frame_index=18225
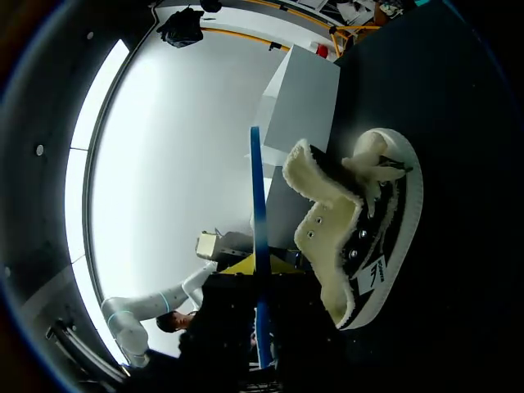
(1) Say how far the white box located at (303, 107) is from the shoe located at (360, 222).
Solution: Around 295 mm
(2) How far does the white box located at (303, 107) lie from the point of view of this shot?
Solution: Around 332 mm
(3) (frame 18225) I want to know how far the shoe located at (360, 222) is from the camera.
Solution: Around 125 mm
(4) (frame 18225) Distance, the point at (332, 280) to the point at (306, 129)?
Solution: Around 293 mm
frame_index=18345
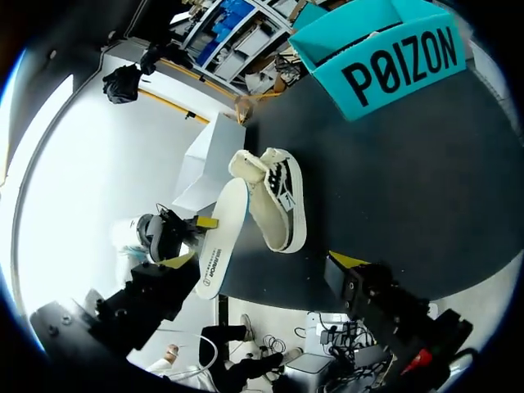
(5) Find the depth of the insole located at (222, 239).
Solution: Around 288 mm
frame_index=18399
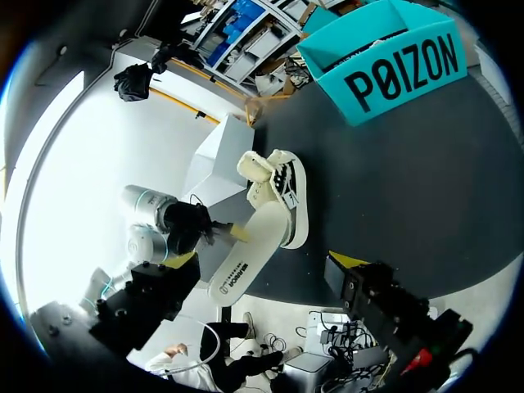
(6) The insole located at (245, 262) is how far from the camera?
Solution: Around 293 mm
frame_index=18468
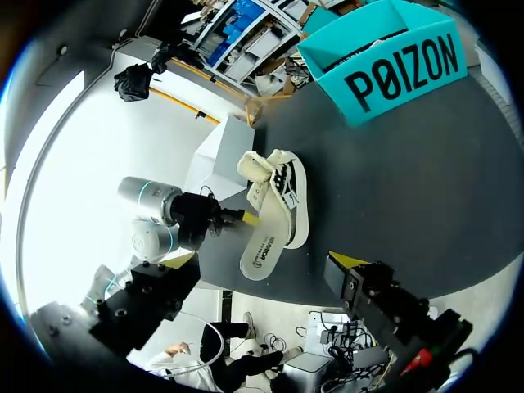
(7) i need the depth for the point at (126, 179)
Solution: Around 342 mm
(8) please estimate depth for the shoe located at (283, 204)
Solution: Around 337 mm
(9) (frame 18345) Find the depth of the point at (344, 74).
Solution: Around 220 mm
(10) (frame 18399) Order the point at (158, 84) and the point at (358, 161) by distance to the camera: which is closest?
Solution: The point at (358, 161)
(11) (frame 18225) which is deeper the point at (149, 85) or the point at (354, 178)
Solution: The point at (149, 85)
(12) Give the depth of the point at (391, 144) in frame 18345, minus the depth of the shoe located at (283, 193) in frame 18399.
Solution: -105 mm
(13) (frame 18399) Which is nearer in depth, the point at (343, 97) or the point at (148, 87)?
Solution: The point at (343, 97)
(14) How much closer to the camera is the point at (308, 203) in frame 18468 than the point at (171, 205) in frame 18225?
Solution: 1022 mm
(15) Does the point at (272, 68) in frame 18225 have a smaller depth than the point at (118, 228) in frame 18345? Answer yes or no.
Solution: No
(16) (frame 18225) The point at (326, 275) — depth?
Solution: Around 179 mm
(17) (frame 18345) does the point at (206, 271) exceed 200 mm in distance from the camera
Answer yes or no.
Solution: Yes
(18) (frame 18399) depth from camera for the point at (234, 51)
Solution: Around 1601 mm
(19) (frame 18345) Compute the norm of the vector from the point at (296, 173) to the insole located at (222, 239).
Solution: Around 215 mm
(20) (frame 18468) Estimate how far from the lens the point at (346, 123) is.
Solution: Around 358 mm
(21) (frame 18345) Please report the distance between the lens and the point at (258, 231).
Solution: Around 446 mm
